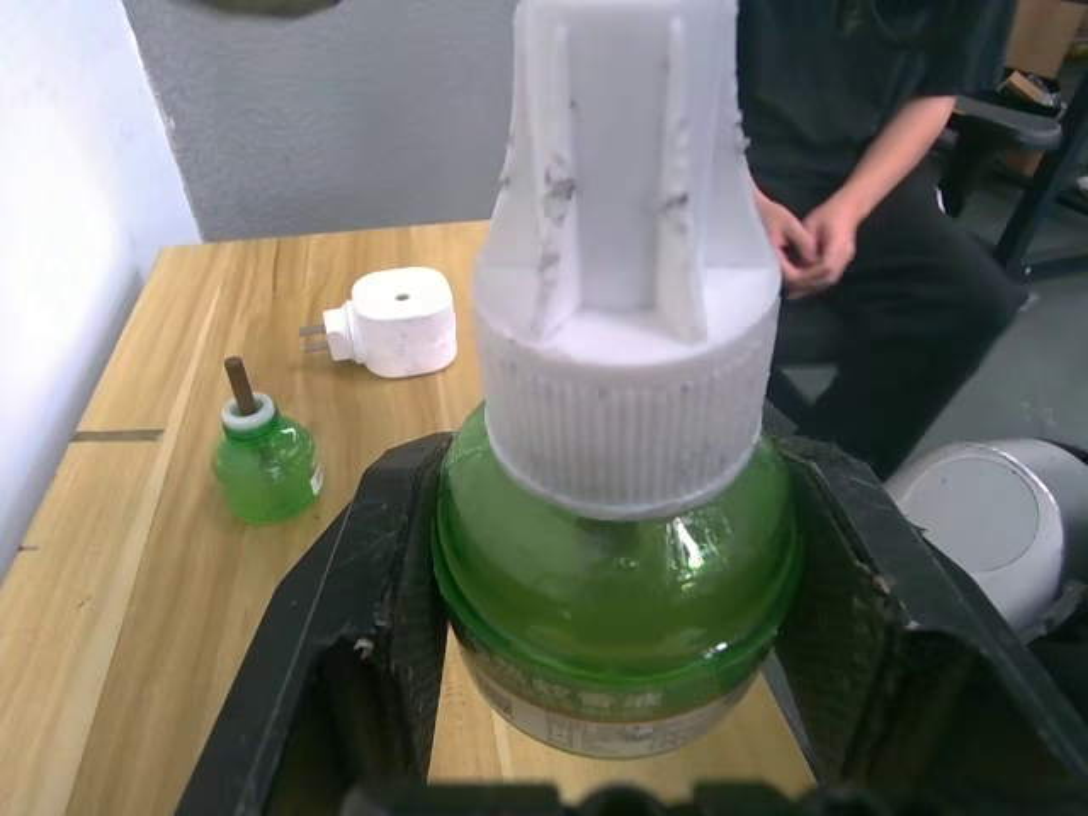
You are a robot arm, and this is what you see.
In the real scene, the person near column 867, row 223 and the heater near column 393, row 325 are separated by 0.784 meters, point to point.
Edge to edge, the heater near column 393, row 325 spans 0.059 meters.
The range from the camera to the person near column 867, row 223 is 0.895 meters.
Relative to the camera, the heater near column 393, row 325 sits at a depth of 0.343 meters.
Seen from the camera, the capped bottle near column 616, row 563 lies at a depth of 0.063 meters.
